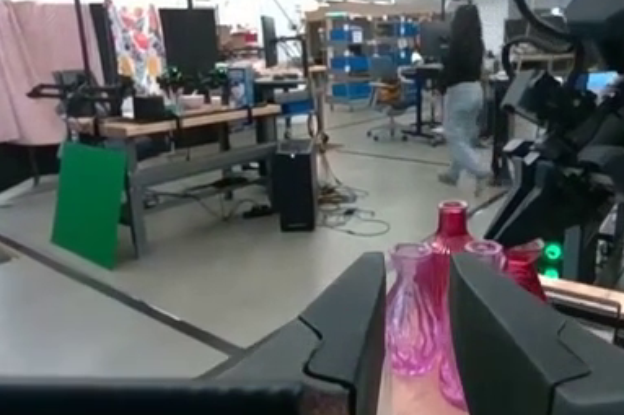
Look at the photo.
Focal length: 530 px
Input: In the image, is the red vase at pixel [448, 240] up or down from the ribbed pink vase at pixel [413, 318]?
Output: Up
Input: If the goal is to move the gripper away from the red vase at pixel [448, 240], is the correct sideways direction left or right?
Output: Left
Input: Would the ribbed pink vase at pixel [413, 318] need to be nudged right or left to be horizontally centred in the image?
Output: Left
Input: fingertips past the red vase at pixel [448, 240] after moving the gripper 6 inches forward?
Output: Nope
